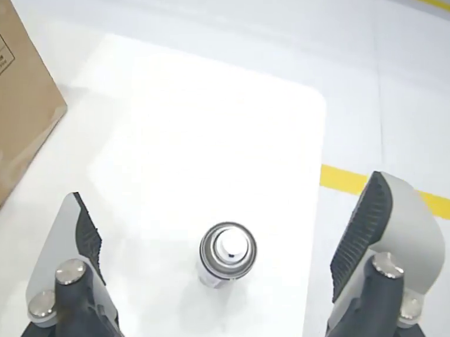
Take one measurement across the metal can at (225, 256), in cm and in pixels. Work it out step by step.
True span ≈ 4.7 cm
Edges: (214, 226), (234, 279)
Span in pixels = sqrt((234 - 214)^2 + (279 - 226)^2) = 57 px
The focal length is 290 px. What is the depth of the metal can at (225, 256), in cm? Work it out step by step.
Distance from the camera = focal length * true span / span in pixels = 290 * 4.7 / 57 = 23.9 cm
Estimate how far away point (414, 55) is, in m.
1.520
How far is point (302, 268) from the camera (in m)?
0.313
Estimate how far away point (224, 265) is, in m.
0.230
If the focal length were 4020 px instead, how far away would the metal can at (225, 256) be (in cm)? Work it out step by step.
Distance from the camera = focal length * true span / span in pixels = 4020 * 4.7 / 57 = 331.5 cm
